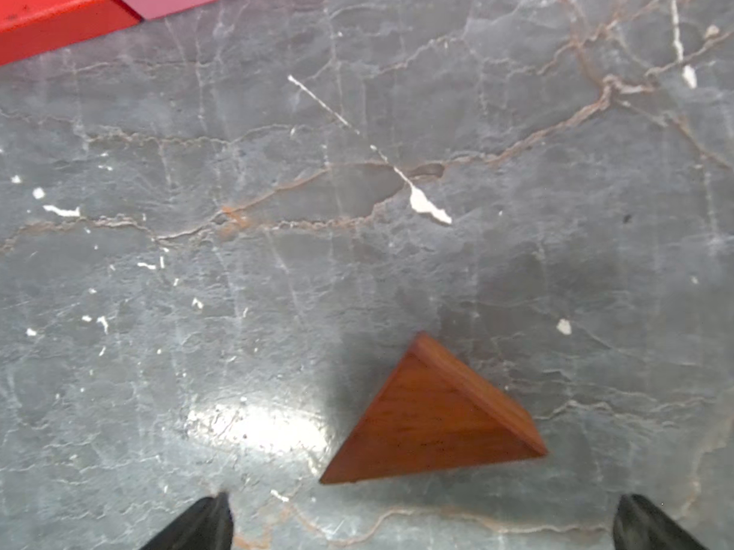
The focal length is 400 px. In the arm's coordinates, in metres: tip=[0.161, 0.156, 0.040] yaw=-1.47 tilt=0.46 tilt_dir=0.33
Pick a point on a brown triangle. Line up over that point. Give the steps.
Brown triangle: at (441, 420)
Spot straight below the gripper: (437, 453)
Offset right in the image ≈ 0.003 m
Offset up in the image ≈ 0.020 m
Image right, in the arm's axes = (cos(yaw), sin(yaw)) = (cos(-1.47), sin(-1.47)) = (0.101, -0.995)
Image up, in the arm's axes = (-sin(yaw), cos(yaw)) = (0.995, 0.101)
Move = offset right * image right + offset up * image up = 0.003 * (0.101, -0.995) + 0.020 * (0.995, 0.101) = (0.020, -0.001) m
Target = tip + move = (0.161, 0.156) + (0.020, -0.001) = (0.181, 0.155) m
Distance to move = sqrt(0.020^2 + (-0.001)^2) = 0.02002 m
Lined up to begin with (within 0.02 m)? 0.02002 >= 0.02, so no
